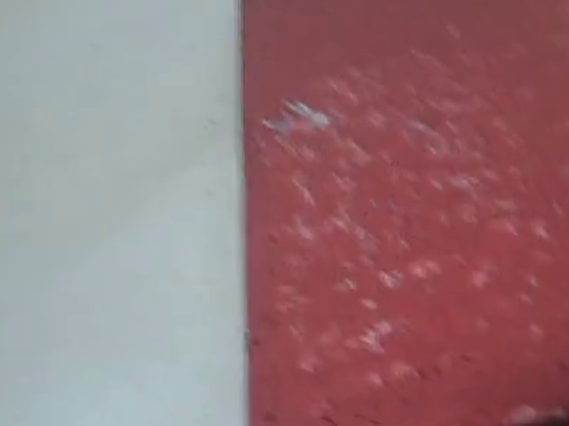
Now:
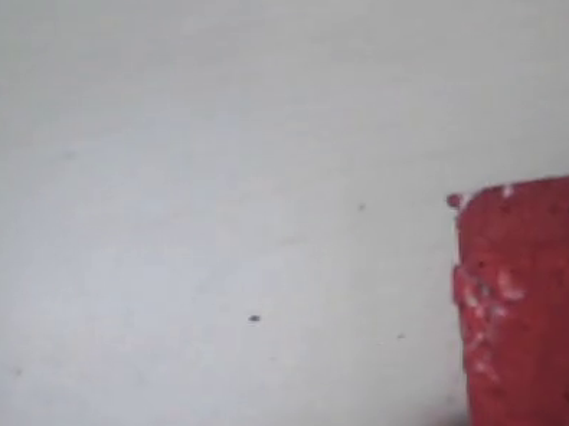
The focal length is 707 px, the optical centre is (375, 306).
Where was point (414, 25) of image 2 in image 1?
[213, 420]
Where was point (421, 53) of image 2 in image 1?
out of view
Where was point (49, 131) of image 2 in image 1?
out of view
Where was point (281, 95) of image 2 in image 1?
out of view
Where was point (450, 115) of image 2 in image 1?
out of view
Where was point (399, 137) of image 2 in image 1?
out of view
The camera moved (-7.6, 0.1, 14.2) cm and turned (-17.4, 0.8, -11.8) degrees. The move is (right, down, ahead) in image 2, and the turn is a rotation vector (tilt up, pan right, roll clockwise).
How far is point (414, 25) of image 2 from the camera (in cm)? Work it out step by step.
Same point in image 1: (213, 420)
Lens distortion: small
Without the rotation = (213, 420) rotated by (17.4, -0.8, 11.8) degrees = (204, 168)
Disparity in x = 204 - 414 = -210 px
Pixels from centre = 204 - 375 = -171 px
Depth = (focal length · move right - pixels from centre · move ahead) / disparity = (707 · (-7.6) - (-171) · 14.2) / (-210) = (-5373.2 - (-2428.2)) / (-210) = -2945 / (-210) = 14.0 cm
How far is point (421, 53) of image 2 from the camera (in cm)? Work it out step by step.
Same point in image 1: out of view, so can't triangulate
Depth by eye ≈ 14.1 cm
